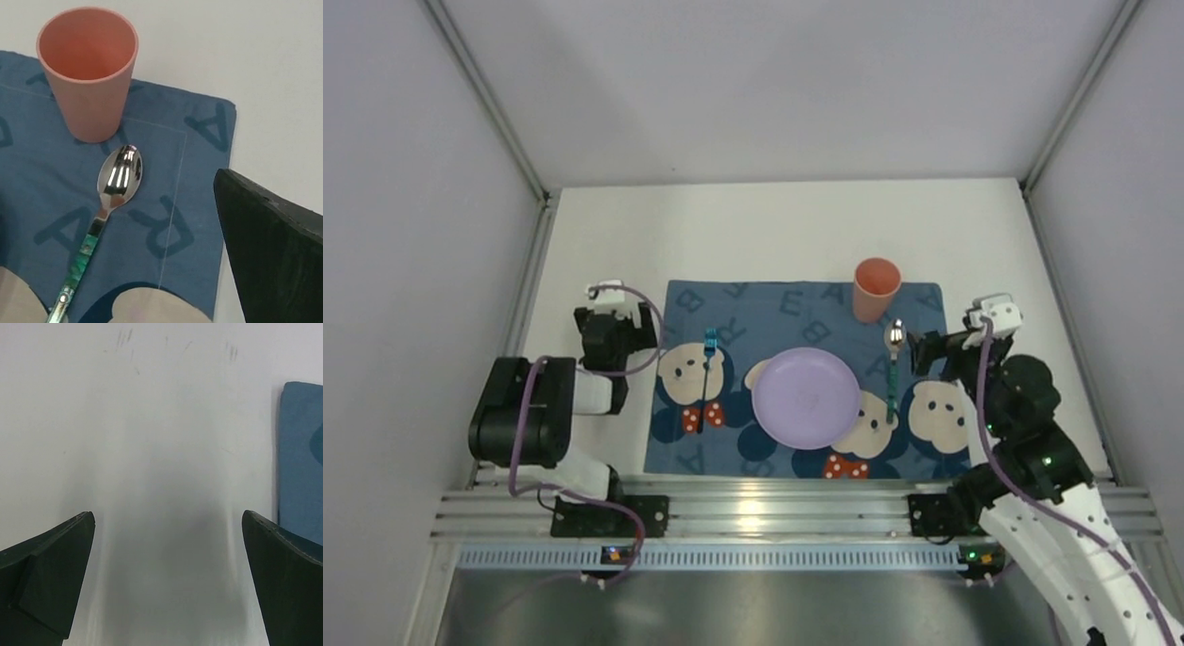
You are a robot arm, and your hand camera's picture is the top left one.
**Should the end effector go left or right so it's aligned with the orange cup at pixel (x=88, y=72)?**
Left.

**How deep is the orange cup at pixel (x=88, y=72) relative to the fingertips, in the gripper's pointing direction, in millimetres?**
218 mm.

